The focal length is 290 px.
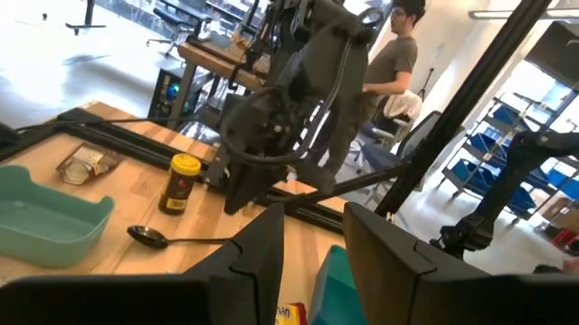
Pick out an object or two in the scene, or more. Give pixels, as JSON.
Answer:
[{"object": "person", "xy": [390, 63]}]

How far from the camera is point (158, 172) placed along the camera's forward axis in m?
0.619

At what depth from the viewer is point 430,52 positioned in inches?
160.32

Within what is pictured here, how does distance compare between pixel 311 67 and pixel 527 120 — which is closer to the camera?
pixel 311 67

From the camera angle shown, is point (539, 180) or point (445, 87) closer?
point (445, 87)

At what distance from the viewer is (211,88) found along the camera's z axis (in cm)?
276.5

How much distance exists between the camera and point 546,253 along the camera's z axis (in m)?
4.148

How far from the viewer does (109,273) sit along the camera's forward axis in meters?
0.389

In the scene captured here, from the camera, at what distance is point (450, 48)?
400.4 centimetres

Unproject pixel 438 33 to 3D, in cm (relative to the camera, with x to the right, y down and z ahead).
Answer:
(201.0, -180.2, 397.0)

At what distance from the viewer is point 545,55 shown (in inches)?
157.29

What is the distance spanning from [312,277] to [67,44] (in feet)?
12.281

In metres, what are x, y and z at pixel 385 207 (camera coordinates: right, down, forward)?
(0.225, 0.100, 0.697)

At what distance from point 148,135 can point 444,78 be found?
4307 mm

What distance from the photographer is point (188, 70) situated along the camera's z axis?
69.45 inches

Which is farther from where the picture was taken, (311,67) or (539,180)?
(539,180)

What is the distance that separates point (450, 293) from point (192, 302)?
0.041 meters

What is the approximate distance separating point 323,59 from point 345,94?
39 mm
